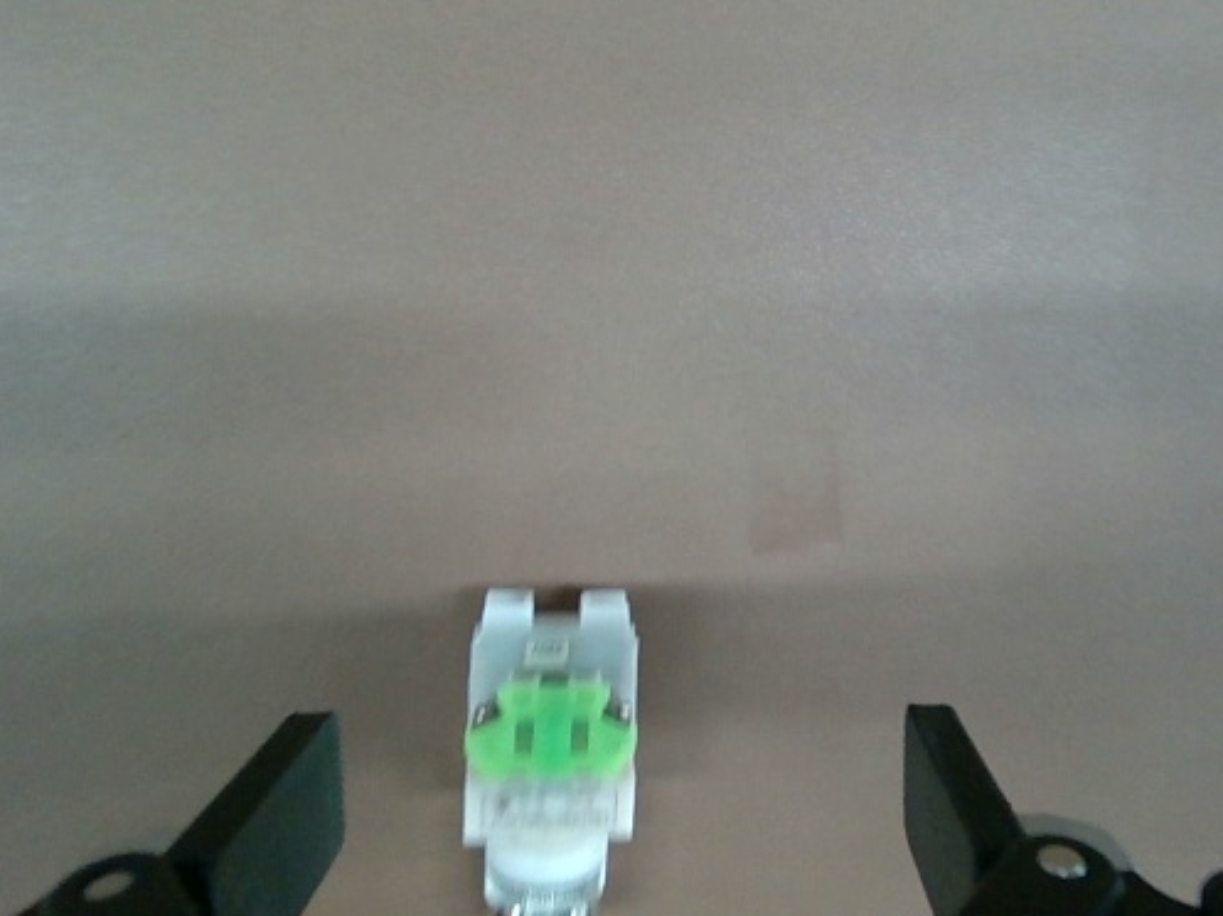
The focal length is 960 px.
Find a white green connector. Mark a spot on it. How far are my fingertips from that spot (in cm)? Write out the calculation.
Where the fingertips would meet: pixel (629, 730), depth ≈ 16.4 cm
White green connector: pixel (545, 752), depth ≈ 20.5 cm
Ahead = object depth − fingertip depth = 20.5 − 16.4 = 4.1 cm
Right of the fingertips ≈ -2.1 cm
Down from the fingertips ≈ 2.0 cm
Distance = √(ahead² + right² + down²) = √(4.1² + (-2.1)² + 2.0²) = 5.0 cm
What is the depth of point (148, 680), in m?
0.21
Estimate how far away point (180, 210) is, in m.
0.21
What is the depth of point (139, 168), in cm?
20.5
